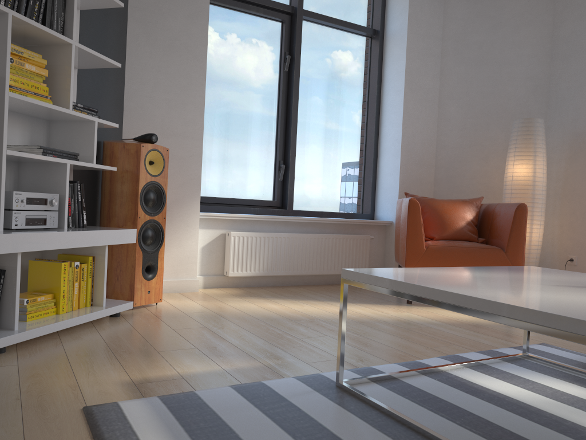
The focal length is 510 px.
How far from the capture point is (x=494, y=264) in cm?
372

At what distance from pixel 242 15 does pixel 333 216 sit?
1989mm

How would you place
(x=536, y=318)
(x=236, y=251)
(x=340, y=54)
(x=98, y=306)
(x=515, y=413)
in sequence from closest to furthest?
(x=536, y=318)
(x=515, y=413)
(x=98, y=306)
(x=236, y=251)
(x=340, y=54)

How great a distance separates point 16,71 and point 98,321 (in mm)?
1315

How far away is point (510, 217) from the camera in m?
3.75

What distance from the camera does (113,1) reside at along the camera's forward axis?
9.42 feet

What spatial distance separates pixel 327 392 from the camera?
1793mm

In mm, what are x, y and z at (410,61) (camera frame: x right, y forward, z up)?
(1109, 4809, 1505)

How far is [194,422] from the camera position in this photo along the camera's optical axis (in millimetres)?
1490

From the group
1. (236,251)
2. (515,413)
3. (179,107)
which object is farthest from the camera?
(236,251)

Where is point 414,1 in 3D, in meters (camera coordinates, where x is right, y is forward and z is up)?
(1.15, 4.81, 2.07)

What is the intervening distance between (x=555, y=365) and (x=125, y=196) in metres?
2.46

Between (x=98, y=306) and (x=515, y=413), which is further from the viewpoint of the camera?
(x=98, y=306)

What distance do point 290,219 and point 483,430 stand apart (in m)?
2.91

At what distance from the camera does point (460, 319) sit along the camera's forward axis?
129 inches

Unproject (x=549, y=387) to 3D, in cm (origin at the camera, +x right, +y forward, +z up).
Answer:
(100, 198, -65)

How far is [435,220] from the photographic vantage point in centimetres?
407

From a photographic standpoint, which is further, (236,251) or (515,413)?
(236,251)

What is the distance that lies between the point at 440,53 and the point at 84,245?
3944 mm

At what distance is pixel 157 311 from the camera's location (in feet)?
10.0

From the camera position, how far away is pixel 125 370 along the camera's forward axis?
1.96 metres

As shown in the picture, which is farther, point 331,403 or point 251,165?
point 251,165

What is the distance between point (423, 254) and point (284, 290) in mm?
1152
